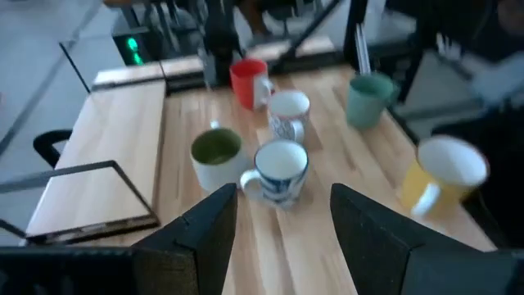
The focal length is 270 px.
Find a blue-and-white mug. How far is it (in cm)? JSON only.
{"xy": [279, 172], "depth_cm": 42.4}
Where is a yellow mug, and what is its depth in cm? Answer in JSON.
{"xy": [448, 171], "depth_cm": 39.9}
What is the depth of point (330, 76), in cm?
74.6
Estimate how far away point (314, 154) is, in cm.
55.5
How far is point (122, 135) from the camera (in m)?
0.56
